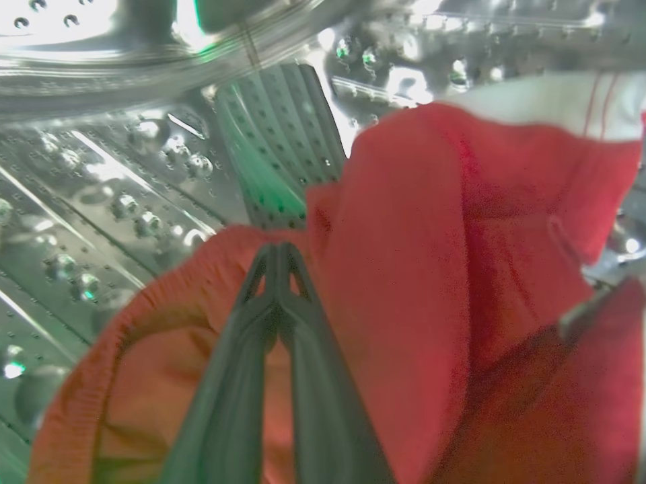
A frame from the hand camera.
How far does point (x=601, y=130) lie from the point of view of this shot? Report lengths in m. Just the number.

0.13

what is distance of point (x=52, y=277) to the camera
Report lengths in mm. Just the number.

156

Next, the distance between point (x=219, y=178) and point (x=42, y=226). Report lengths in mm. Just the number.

101

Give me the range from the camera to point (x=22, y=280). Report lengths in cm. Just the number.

15

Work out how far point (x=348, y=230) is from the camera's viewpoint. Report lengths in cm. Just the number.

11

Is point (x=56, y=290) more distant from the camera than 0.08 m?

Yes.

